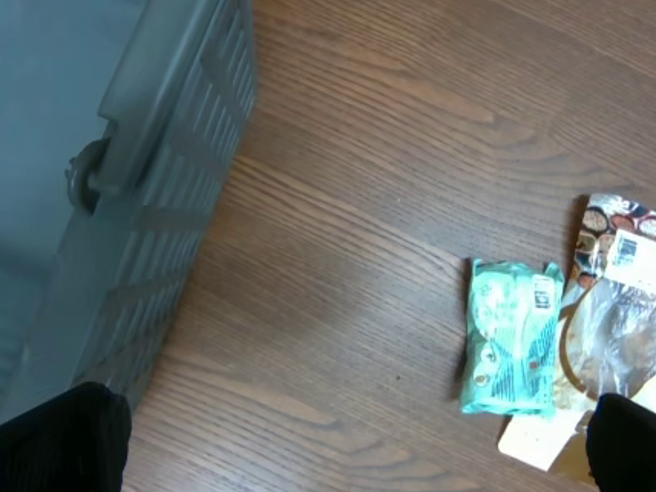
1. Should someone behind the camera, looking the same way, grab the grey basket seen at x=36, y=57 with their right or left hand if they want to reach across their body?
right
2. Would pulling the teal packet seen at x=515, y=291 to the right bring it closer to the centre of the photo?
no
